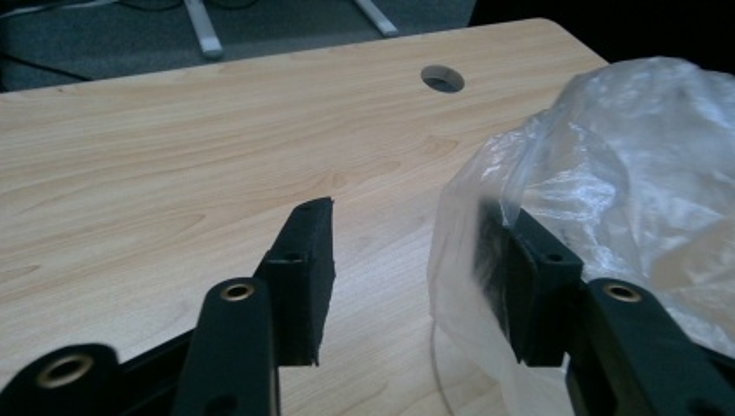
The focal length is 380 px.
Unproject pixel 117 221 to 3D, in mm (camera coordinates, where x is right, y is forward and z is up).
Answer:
(-172, 257, -9)

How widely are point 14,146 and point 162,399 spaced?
0.327 meters

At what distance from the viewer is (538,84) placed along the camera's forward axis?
0.437 meters

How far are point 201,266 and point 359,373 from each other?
0.403 feet

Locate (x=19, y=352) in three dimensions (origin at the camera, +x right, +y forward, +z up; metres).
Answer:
(-0.189, 0.203, -0.078)

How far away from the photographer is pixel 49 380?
5.2 cm

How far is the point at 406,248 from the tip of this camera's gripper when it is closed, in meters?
0.168

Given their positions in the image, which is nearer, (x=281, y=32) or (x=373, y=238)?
(x=373, y=238)

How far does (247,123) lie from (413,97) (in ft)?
0.548

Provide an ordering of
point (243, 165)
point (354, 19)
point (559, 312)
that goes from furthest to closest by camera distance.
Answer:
point (354, 19) → point (243, 165) → point (559, 312)

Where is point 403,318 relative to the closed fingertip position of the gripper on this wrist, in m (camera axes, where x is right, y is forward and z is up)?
(0.013, 0.134, -0.065)

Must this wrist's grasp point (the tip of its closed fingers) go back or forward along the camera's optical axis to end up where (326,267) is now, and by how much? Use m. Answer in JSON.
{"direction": "back", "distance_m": 0.021}

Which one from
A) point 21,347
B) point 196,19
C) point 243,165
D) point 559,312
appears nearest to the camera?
point 559,312

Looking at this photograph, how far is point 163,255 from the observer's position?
24.7 centimetres

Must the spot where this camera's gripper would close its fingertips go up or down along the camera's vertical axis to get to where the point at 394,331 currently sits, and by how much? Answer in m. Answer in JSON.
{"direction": "down", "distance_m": 0.072}

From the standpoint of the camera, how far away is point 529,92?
1.394 feet

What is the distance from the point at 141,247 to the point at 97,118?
13.6 centimetres

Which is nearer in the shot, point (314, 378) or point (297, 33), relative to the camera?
point (314, 378)

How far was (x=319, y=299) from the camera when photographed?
0.084m

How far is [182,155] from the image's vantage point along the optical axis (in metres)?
0.298

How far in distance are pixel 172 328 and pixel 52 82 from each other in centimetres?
141.3

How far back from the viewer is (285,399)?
0.686 feet

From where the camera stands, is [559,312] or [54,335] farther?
[54,335]

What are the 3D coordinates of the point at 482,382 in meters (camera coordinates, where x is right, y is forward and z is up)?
(0.071, 0.231, -0.107)

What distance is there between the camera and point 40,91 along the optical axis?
1.033 feet

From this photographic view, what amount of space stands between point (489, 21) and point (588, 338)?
1437mm

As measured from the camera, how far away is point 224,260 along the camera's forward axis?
252mm
